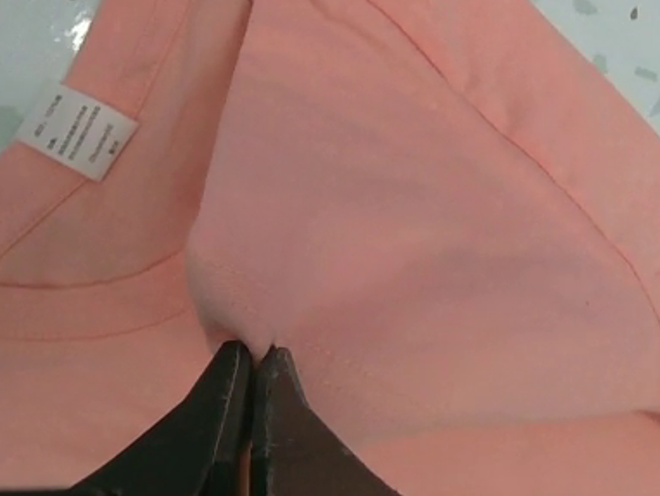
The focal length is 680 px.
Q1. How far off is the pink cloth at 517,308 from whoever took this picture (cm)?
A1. 24.9

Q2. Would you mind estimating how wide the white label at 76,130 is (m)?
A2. 0.033

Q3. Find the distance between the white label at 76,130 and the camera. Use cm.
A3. 23.7

